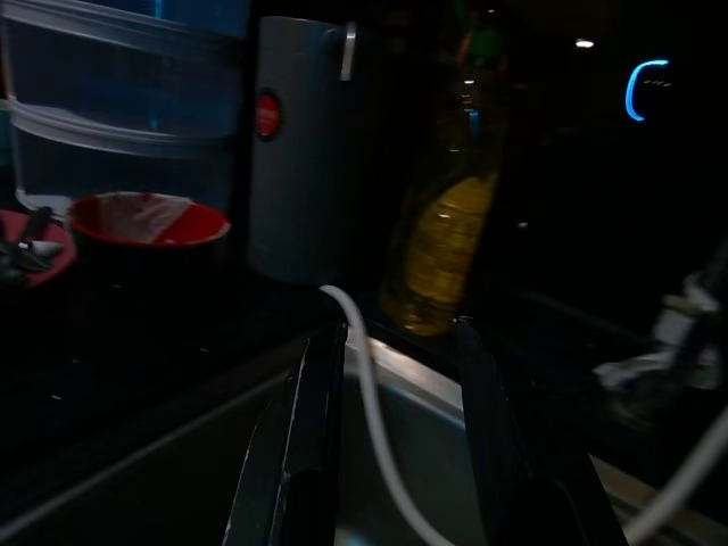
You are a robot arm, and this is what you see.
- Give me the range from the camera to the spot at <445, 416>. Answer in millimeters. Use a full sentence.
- The camera sees the spot at <445, 416> at a depth of 382 mm.
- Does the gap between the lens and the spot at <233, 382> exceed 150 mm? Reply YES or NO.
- YES
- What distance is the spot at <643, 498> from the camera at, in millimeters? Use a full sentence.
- Looking through the camera, the spot at <643, 498> is about 316 mm away.
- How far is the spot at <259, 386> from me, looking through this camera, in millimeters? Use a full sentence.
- From the viewpoint of this photo, the spot at <259, 386> is 375 mm away.
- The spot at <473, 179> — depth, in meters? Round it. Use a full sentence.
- In this image, the depth of the spot at <473, 179> is roughly 0.40 m.
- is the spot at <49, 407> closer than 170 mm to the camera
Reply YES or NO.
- NO
